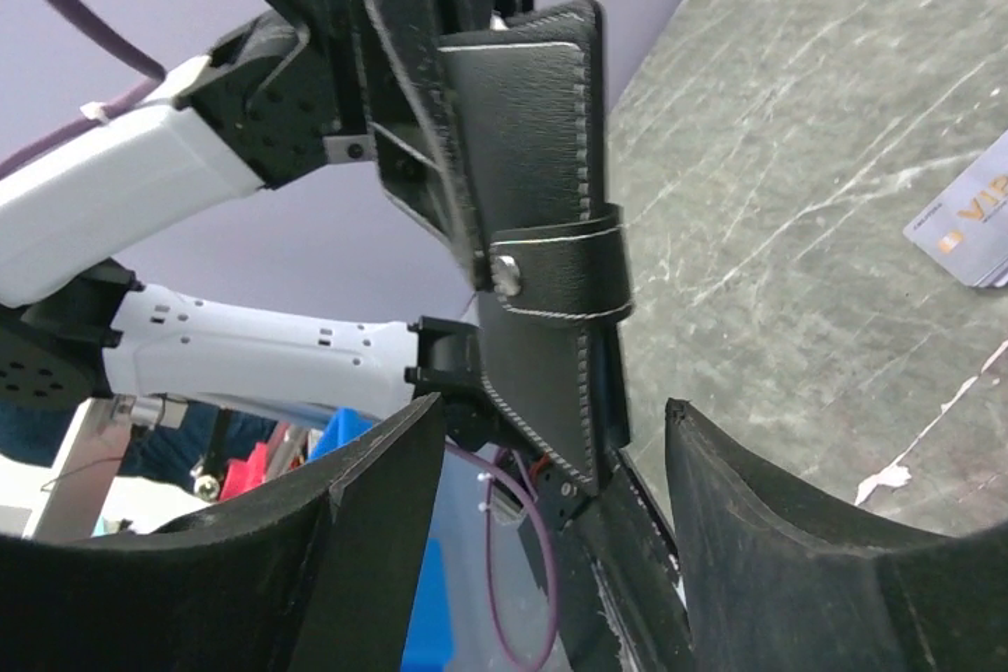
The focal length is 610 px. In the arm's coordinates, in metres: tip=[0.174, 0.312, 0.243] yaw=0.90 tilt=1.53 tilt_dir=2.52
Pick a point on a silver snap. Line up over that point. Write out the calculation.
Silver snap: pixel (507, 276)
Spot straight below the gripper: (968, 571)
Gap right in the image ≈ 0.000 m
Gap up in the image ≈ 0.036 m
Image right, in the arm's axes = (cos(yaw), sin(yaw)) = (cos(0.90), sin(0.90)) = (0.622, 0.783)
Image up, in the arm's axes = (-sin(yaw), cos(yaw)) = (-0.783, 0.622)
Move = gap right * image right + gap up * image up = 0.000 * (0.622, 0.783) + 0.036 * (-0.783, 0.622) = (-0.028, 0.022) m
New position = tip + move = (0.174, 0.312) + (-0.028, 0.022) = (0.146, 0.334) m
Length of the move = sqrt((-0.028)^2 + 0.022^2) = 0.036 m
Lined up to begin with (within 0.02 m)? 0.036 >= 0.02, so no
